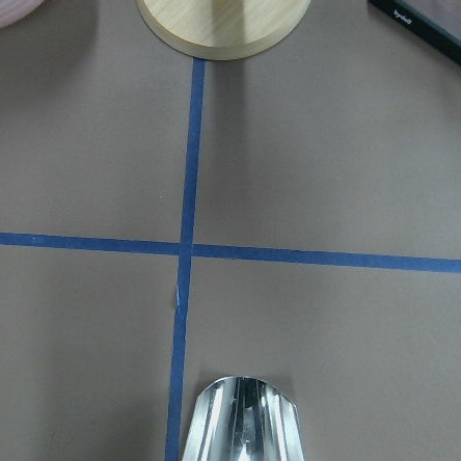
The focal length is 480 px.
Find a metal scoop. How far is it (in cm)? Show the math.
Pixel: (243, 449)
Endpoints: (188, 437), (299, 437)
Size in the image = 299 - 188 = 111 px
True size ~ 7.9 cm
Distance from the camera = focal length * true size / size in the image = 480 * 7.9 / 111 = 34.2 cm
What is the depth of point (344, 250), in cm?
36.9
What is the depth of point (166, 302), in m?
0.376
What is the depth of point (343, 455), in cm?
35.4
